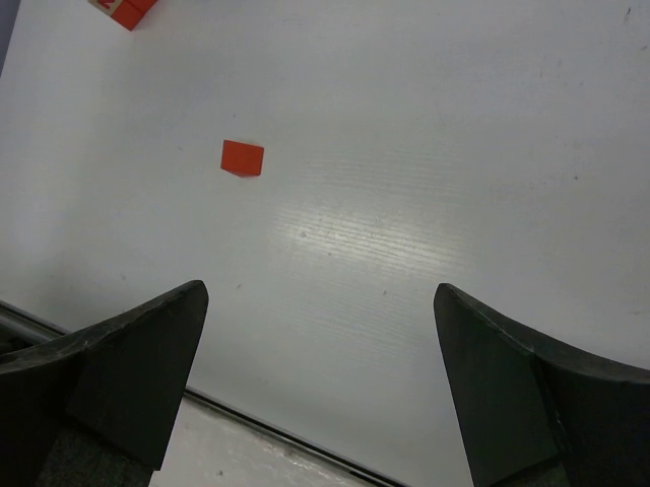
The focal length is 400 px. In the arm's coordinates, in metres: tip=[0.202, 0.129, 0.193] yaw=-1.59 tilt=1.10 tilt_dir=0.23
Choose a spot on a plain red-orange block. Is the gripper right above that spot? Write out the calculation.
Plain red-orange block: pixel (242, 159)
Spot straight below the gripper: (428, 300)
Offset right in the image: about -0.171 m
Offset up in the image: about 0.135 m
Image right, in the arm's axes = (cos(yaw), sin(yaw)) = (cos(-1.59), sin(-1.59)) = (-0.019, -1.000)
Image up, in the arm's axes = (-sin(yaw), cos(yaw)) = (1.000, -0.019)
Move = offset right * image right + offset up * image up = -0.171 * (-0.019, -1.000) + 0.135 * (1.000, -0.019) = (0.138, 0.168) m
Target = tip + move = (0.202, 0.129) + (0.138, 0.168) = (0.340, 0.297) m
Distance to move = sqrt(0.138^2 + 0.168^2) = 0.217 m
Lined up (within 0.02 m)? 0.217 >= 0.02, so no
